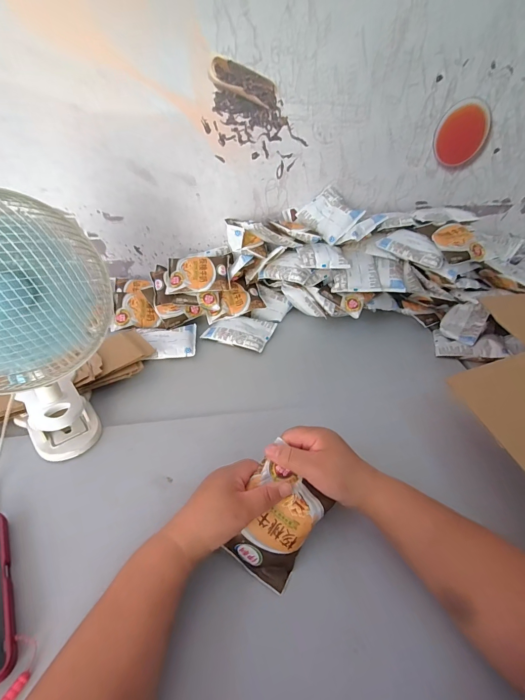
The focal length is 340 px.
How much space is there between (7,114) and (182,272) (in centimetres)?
39.2

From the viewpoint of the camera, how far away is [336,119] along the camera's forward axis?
0.665 metres

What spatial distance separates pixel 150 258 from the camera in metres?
0.775

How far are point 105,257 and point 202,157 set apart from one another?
11.92 inches

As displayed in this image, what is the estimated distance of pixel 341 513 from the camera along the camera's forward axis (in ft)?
1.340

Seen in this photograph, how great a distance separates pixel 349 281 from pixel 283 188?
25.3 centimetres

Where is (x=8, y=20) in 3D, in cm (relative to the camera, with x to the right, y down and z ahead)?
(-39.9, -51.6, 52.6)

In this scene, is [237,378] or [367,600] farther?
[237,378]

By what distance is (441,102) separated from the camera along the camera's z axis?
2.216ft

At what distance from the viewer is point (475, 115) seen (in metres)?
0.693

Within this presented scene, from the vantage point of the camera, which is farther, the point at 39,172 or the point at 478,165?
the point at 478,165

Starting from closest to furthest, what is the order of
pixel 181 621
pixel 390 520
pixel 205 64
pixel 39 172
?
pixel 181 621
pixel 390 520
pixel 205 64
pixel 39 172

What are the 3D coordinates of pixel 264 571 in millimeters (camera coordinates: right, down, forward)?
(2, 237, 359)

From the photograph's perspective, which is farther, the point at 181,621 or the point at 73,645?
the point at 181,621

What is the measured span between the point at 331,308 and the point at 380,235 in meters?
0.188

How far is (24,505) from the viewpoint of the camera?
0.404 metres

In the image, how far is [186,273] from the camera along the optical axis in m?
0.694

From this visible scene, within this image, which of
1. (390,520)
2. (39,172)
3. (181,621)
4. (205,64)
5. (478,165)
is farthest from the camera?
(478,165)

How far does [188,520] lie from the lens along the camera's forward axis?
329 millimetres

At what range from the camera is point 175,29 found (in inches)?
21.62

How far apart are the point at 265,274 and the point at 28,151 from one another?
1.635ft

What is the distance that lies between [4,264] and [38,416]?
0.636 feet

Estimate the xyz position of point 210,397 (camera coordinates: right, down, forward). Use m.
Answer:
(-0.089, 0.081, 0.577)
